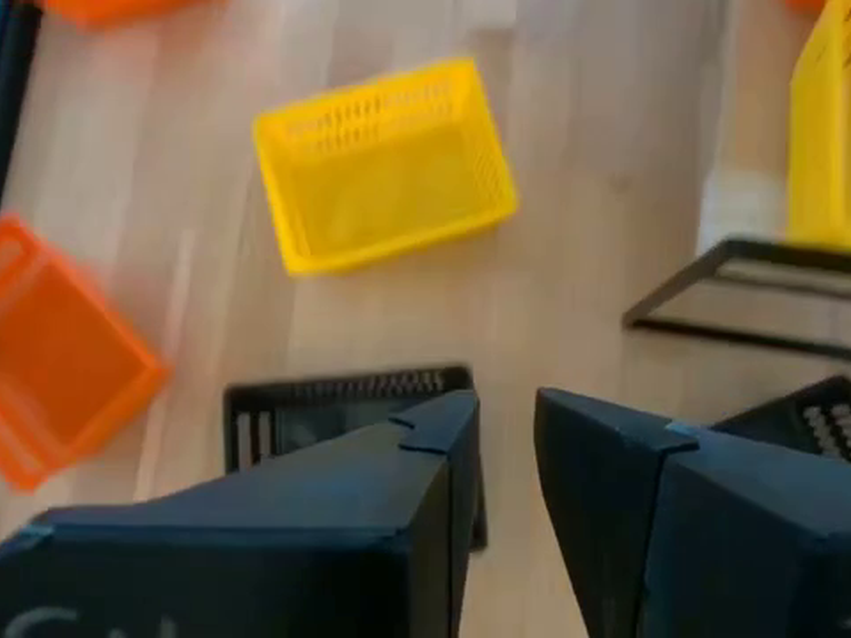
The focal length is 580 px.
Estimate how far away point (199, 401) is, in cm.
40.7
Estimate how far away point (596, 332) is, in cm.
40.6
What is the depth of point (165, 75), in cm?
44.8
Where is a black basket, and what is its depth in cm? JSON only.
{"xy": [818, 422], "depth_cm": 37.6}
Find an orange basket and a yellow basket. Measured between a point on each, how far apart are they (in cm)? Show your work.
Orange basket: at (38, 369), depth ~ 41.0 cm
Yellow basket: at (387, 178), depth ~ 42.7 cm
Offset across the image ~ 28.8 cm
Depth offset = 42.7 - 41.0 = 1.7 cm
Total distance = sqrt(offset across the image**2 + depth offset**2) = sqrt(28.8**2 + 1.7**2) = 28.9 cm
